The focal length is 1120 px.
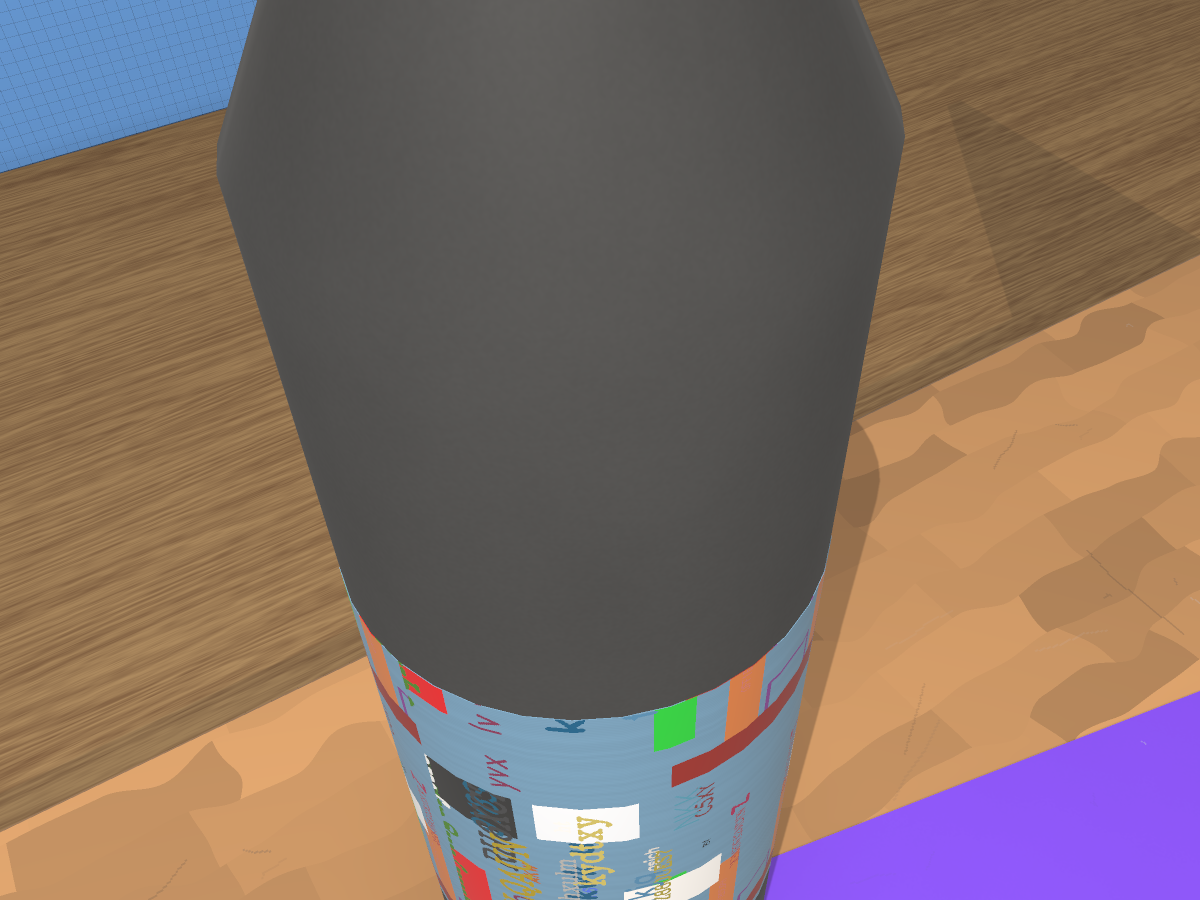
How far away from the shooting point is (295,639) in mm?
1244

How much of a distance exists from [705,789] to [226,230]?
177.8cm

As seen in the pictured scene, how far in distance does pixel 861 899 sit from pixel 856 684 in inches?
2.72

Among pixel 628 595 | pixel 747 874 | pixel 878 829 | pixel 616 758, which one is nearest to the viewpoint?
pixel 628 595

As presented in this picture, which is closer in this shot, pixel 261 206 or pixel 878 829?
pixel 261 206

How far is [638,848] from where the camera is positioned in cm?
20.4

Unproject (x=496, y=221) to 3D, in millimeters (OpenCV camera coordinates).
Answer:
(-10, -23, 112)

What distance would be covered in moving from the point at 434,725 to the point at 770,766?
6.8 centimetres

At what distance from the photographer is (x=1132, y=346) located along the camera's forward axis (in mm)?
461

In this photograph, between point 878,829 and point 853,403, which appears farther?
point 878,829

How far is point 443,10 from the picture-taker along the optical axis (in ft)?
0.351

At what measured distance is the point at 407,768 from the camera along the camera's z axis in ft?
0.724

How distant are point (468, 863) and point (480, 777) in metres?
0.044

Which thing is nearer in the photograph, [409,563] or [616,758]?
[409,563]

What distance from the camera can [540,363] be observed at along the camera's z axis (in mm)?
119

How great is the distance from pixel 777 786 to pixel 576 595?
0.102 m

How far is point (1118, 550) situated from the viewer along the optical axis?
387mm

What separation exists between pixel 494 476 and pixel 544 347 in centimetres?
2.2

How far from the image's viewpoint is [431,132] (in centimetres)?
11.1

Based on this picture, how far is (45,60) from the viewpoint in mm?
1875

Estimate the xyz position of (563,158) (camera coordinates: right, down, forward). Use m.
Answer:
(-0.004, -0.029, 0.110)

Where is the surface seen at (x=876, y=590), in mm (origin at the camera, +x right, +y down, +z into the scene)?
(94, 48, 378)

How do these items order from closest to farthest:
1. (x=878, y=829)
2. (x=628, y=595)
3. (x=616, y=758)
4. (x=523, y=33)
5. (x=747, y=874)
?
(x=523, y=33) → (x=628, y=595) → (x=616, y=758) → (x=747, y=874) → (x=878, y=829)
